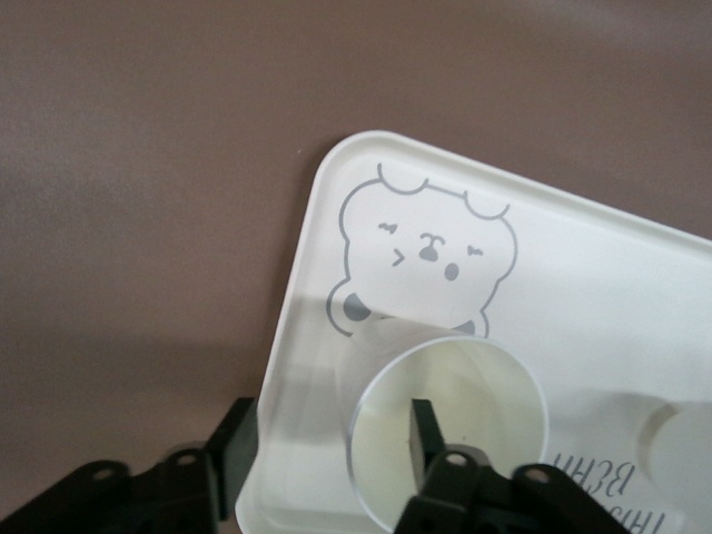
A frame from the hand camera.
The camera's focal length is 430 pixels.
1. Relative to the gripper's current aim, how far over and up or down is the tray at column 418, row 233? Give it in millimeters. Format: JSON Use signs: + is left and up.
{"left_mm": -41, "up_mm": 77}
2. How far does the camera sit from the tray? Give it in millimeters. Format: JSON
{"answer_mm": 228}
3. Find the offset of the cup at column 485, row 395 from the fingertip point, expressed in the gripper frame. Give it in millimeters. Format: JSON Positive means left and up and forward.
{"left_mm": -68, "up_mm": 2, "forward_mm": 34}
